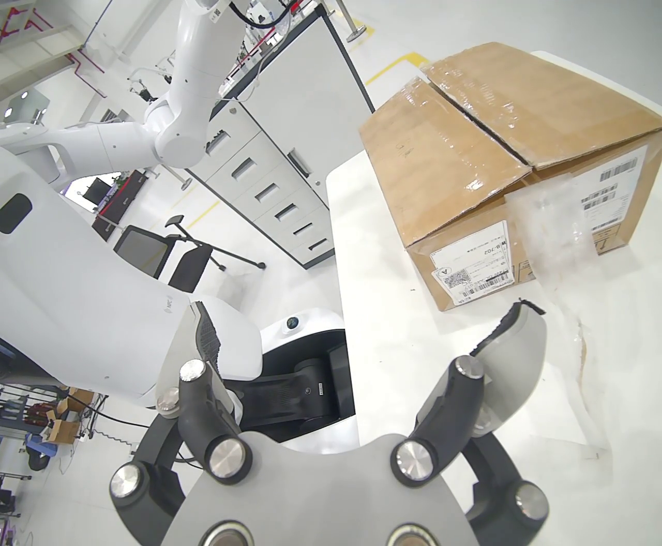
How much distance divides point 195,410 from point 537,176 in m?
0.300

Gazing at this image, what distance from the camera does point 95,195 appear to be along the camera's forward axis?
3680mm

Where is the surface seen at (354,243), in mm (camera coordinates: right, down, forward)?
(58, -78, 536)

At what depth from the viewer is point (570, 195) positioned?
8.48 inches

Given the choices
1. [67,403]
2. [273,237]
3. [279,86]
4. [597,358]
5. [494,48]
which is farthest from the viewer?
[67,403]

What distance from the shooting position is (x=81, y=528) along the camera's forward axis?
1607 millimetres

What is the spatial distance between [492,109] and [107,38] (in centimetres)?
554.5

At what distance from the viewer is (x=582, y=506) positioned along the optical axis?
208 mm

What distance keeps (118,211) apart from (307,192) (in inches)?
172.06

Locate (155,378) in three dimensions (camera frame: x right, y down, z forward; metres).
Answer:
(-0.280, 0.157, 0.407)

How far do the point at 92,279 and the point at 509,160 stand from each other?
1.736 ft

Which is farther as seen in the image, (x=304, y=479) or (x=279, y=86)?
(x=279, y=86)

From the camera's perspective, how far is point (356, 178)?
0.651 metres

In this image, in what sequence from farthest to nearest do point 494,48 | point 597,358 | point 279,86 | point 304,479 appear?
point 279,86 > point 494,48 > point 597,358 > point 304,479

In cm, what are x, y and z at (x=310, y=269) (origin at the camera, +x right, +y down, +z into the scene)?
(-10.2, -6.2, 147.3)

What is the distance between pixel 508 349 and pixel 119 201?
206.98 inches

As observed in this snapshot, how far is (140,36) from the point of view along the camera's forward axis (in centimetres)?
317.3

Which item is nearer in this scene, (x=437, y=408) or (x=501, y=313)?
(x=437, y=408)

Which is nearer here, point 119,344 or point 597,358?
point 597,358

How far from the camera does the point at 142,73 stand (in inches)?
134.64

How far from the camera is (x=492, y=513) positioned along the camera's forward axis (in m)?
0.064

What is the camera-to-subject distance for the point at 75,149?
40.7cm

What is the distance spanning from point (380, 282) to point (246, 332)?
0.302 meters
